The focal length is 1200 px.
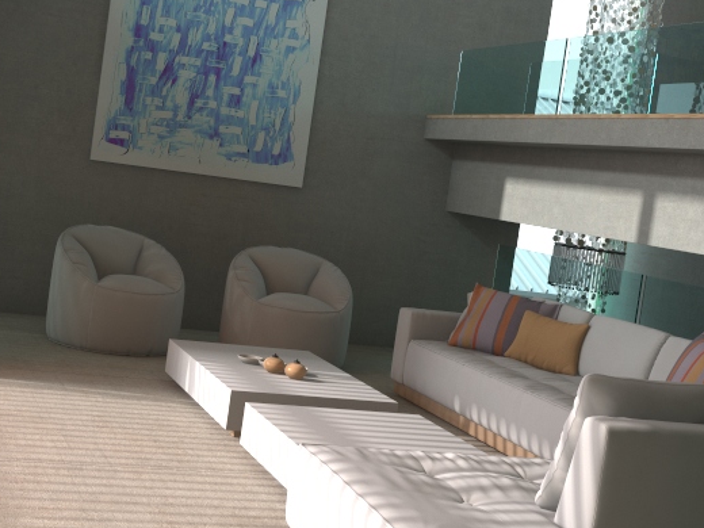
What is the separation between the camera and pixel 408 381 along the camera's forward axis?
7.60 metres

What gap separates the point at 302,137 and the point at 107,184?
1.61 meters

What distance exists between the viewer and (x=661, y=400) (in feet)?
12.4

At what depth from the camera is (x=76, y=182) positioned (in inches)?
355

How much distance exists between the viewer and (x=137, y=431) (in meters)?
5.80

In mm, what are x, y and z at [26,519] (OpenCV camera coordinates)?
(-1160, 908, 4228)

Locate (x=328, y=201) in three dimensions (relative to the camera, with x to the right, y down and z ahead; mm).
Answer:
(-197, -516, 9757)

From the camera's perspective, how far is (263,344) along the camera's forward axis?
26.6ft

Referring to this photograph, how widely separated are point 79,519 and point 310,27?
19.5 feet

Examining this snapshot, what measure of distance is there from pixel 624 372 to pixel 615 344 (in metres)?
0.23

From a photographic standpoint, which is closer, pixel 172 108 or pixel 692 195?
pixel 692 195

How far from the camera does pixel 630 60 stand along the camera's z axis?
7.69 m

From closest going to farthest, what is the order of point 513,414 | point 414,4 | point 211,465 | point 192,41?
point 211,465
point 513,414
point 192,41
point 414,4

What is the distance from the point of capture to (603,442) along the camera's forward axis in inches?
141

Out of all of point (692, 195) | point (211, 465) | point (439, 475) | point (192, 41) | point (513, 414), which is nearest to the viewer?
point (439, 475)

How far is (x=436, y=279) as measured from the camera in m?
10.2

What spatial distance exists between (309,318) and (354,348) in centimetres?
165

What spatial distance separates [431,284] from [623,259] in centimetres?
161

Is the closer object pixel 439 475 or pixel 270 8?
pixel 439 475

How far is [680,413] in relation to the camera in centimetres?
381

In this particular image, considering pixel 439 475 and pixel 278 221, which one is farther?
pixel 278 221

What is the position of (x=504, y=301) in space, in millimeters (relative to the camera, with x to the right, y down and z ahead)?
(946, 230, 7547)

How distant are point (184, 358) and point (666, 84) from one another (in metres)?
3.32
